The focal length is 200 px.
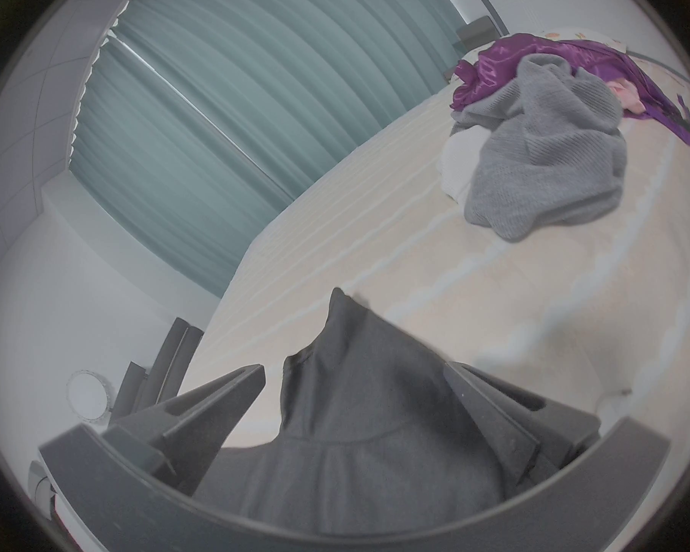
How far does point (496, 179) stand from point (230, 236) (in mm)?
1794

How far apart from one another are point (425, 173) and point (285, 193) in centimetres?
118.2

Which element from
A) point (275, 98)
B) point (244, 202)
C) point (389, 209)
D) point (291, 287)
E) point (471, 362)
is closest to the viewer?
point (471, 362)

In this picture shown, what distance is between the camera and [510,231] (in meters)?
0.13

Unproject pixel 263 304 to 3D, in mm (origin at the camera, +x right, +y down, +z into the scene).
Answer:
(-189, 67, 435)

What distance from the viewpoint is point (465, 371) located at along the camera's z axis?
0.249 feet

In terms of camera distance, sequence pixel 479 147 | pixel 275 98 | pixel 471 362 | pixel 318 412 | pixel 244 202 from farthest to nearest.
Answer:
pixel 244 202
pixel 275 98
pixel 479 147
pixel 318 412
pixel 471 362

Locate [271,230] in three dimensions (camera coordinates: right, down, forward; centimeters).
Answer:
(-39.5, -24.4, 99.9)

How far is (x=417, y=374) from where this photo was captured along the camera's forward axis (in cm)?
13.2

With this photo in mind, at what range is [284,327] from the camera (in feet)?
1.02

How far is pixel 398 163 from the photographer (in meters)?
0.41

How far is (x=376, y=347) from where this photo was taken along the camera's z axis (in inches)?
6.76

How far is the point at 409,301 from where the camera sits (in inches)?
7.28

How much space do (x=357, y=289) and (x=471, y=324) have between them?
14.2 centimetres

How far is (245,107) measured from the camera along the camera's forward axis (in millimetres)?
857

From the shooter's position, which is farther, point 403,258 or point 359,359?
point 403,258

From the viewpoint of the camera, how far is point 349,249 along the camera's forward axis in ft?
1.05

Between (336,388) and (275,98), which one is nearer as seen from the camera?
(336,388)

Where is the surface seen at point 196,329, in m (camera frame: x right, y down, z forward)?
(-1.599, 0.582, 1.773)

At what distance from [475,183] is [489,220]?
44 millimetres

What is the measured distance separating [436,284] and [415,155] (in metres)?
0.34

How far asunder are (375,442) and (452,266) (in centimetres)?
16.5

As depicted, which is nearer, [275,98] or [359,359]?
[359,359]
